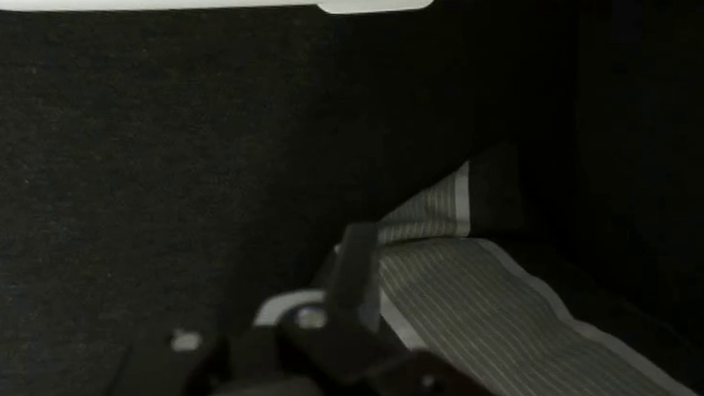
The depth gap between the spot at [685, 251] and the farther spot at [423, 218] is 10.9 cm.
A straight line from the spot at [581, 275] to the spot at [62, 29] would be 37.1 cm long.
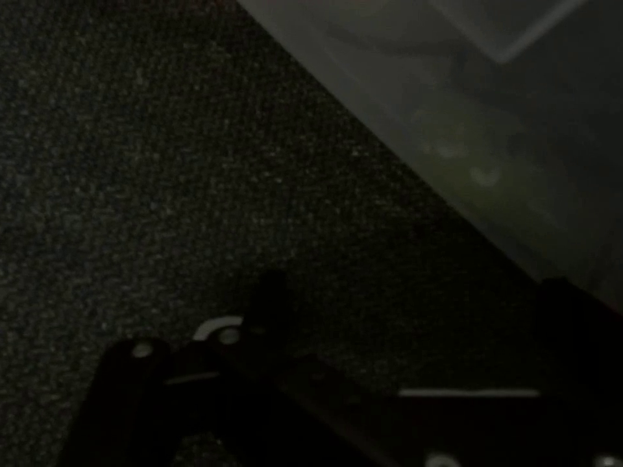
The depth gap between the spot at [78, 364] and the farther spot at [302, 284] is 2.2 cm.
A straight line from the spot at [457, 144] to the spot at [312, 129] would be 5.2 cm long.
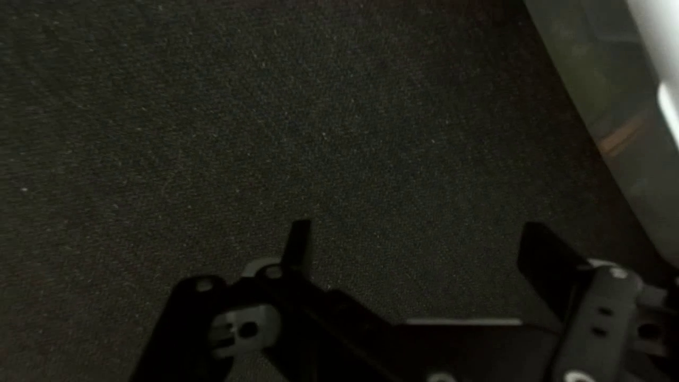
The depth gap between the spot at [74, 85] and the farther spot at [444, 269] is 6.3 cm.
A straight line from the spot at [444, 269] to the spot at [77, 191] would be 28.8 cm long.
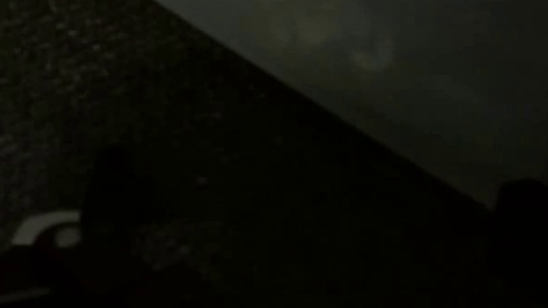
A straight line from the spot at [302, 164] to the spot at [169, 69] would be 4.2 cm long.
